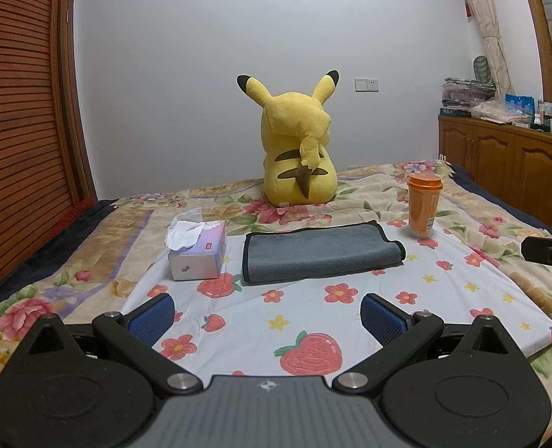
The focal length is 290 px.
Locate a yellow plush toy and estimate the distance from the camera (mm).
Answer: (x=298, y=155), 847 mm
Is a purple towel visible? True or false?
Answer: False
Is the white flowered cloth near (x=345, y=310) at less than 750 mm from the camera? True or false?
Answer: True
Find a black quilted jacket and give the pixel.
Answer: Not in frame
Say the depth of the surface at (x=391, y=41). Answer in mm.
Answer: 1586
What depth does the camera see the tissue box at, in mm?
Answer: 494
